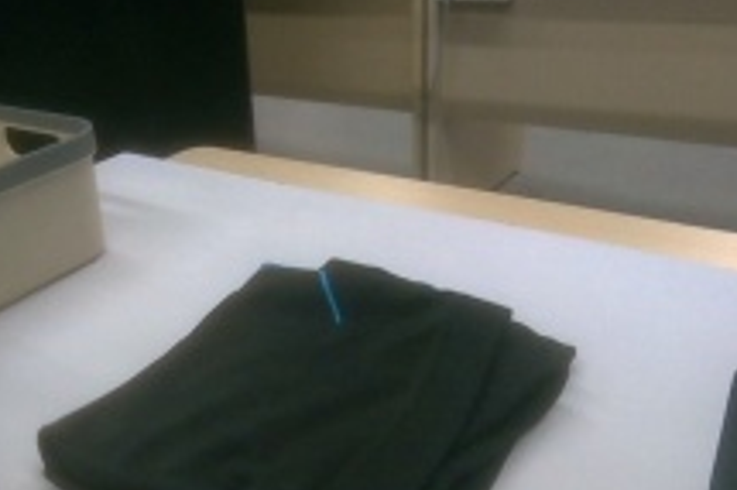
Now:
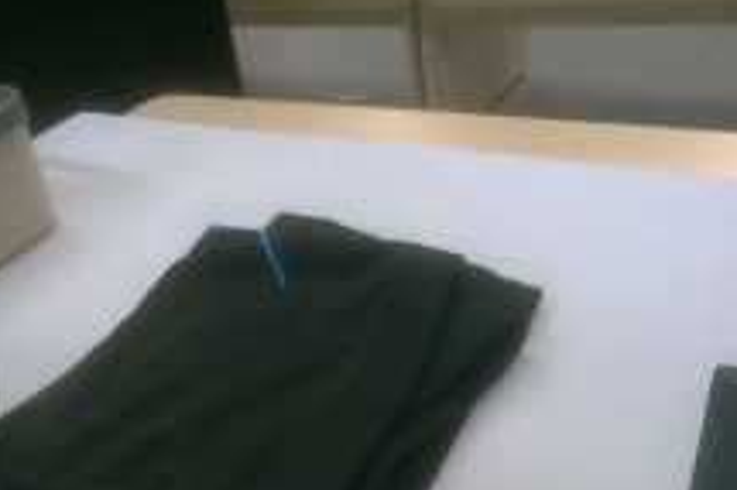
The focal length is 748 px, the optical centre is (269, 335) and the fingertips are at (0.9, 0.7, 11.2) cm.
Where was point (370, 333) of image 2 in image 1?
[424, 370]
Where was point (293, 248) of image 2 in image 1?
[349, 289]
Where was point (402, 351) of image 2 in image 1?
[456, 387]
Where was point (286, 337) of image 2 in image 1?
[342, 368]
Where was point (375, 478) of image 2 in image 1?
out of view
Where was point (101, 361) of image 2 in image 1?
[164, 373]
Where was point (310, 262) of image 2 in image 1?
[365, 303]
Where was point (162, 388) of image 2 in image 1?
[229, 401]
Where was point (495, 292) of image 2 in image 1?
[536, 346]
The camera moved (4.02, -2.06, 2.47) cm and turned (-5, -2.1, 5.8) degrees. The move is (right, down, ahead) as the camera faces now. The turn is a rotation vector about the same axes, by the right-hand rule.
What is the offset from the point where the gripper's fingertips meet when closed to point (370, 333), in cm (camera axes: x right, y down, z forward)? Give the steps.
Same point in image 1: (424, 370)
Lens distortion: small
With the camera's turn undone = (424, 370) rotated by (5, 2.1, -5.8) degrees = (452, 287)
Parallax in x = 452 - 370 = 82 px
Pixels from centre = 452 - 269 = 183 px
Depth = (focal length · move right - pixels from centre · move ahead) / parallax = (748 · 4.02 - 183 · 2.47) / 82 = (3006.96 - 452.01) / 82 = 2554.95 / 82 = 31.2 cm
Right of the camera = (x - centre x) · depth / focal length = (370 - 269) · 31.2 / 748 = 4.2 cm
Down from the camera = (y - centre y) · depth / focal length = (333 - 335) · 31.2 / 748 = -0.1 cm
Offset = (right, down, depth) - fingertips = (4.2, -0.1, 31.2) - (0.9, 0.7, 11.2) = (3.3, -0.8, 20.0) cm
Between the fingers? no
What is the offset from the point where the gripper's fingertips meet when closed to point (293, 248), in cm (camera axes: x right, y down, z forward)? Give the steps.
Same point in image 1: (349, 289)
Lens distortion: small
With the camera's turn undone = (349, 289) rotated by (5, 2.1, -5.8) degrees = (369, 213)
Parallax in x = 369 - 293 = 76 px
Pixels from centre = 369 - 269 = 100 px
Depth = (focal length · move right - pixels from centre · move ahead) / parallax = (748 · 4.02 - 100 · 2.47) / 76 = (3006.96 - 247) / 76 = 2759.96 / 76 = 36.3 cm
Right of the camera = (x - centre x) · depth / focal length = (293 - 269) · 36.3 / 748 = 1.2 cm
Down from the camera = (y - centre y) · depth / focal length = (248 - 335) · 36.3 / 748 = -4.2 cm
Offset = (right, down, depth) - fingertips = (1.2, -4.2, 36.3) - (0.9, 0.7, 11.2) = (0.3, -4.9, 25.1) cm
Between the fingers? no
